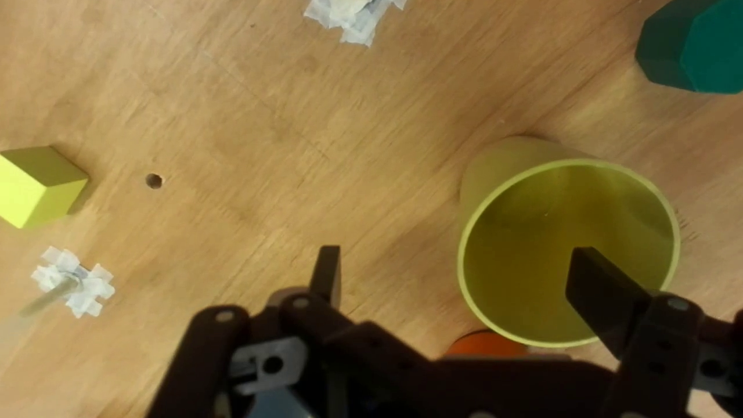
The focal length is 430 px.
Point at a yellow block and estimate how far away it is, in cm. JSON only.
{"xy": [40, 191], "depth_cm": 22.1}
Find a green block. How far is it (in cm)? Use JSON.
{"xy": [711, 49], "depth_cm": 16.5}
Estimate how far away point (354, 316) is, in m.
0.273
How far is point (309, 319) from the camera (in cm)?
10.8
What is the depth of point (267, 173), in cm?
23.9
